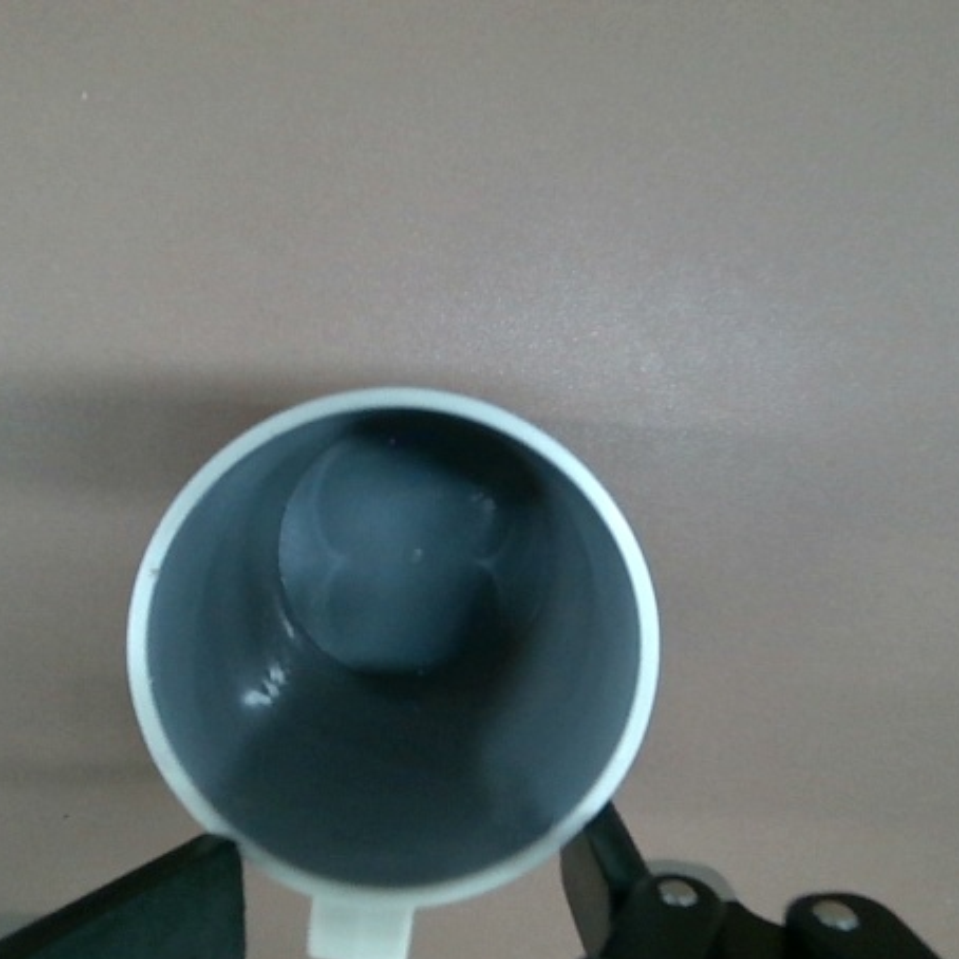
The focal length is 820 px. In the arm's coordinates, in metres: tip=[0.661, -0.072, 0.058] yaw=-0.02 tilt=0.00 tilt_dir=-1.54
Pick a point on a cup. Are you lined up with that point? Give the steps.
Cup: at (396, 677)
Going straight down, the gripper lands at: (399, 807)
Error right in the image ≈ -0.003 m
Error up in the image ≈ 0.012 m
Image right, in the arm's axes = (cos(yaw), sin(yaw)) = (cos(-0.02), sin(-0.02)) = (1.000, -0.020)
Image up, in the arm's axes = (-sin(yaw), cos(yaw)) = (0.020, 1.000)
Move = error right × image right + error up × image up = -0.003 × (1.000, -0.020) + 0.012 × (0.020, 1.000) = (-0.003, 0.012) m
Target = tip + move = (0.661, -0.072) + (-0.003, 0.012) = (0.658, -0.060) m
Distance to move = √((-0.003)² + 0.012²) = 0.012 m
Lined up (within 0.02 m)? 0.012 < 0.02, so yes
